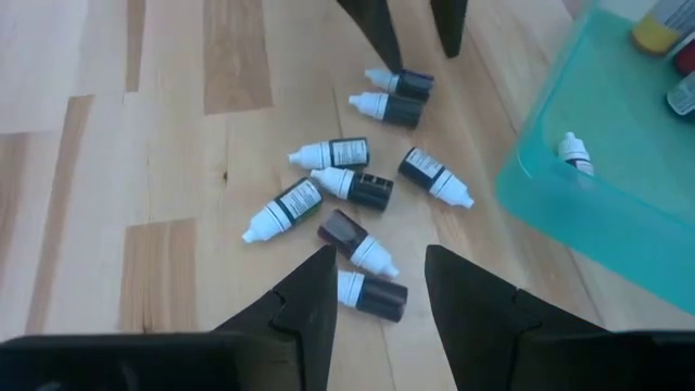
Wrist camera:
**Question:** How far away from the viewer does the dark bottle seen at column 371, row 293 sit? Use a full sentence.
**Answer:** The depth of the dark bottle seen at column 371, row 293 is 17.6 cm.

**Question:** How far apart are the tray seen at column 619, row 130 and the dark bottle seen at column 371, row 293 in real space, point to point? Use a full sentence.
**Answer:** In the real scene, the tray seen at column 619, row 130 and the dark bottle seen at column 371, row 293 are separated by 22.1 cm, point to point.

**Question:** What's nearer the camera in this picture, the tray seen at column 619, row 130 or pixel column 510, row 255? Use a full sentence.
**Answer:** Checking the tray seen at column 619, row 130 against pixel column 510, row 255, the one with less depth is pixel column 510, row 255.

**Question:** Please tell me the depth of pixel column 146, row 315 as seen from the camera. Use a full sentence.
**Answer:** Pixel column 146, row 315 lies at roughly 18.0 cm from the camera.

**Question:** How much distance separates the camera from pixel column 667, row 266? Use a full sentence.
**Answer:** From the viewpoint of this photo, pixel column 667, row 266 is 17.5 cm away.

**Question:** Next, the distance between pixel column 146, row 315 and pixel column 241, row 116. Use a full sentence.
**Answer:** The estimated distance from pixel column 241, row 116 to pixel column 146, row 315 is 13.3 cm.

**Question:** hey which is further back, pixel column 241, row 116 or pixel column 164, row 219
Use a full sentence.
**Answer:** When pixel column 241, row 116 and pixel column 164, row 219 are compared by camera distance, the farther is pixel column 241, row 116.

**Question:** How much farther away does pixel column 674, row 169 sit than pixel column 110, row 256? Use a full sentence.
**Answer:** Pixel column 674, row 169 sits deeper in the scene than pixel column 110, row 256, by 4.9 cm.

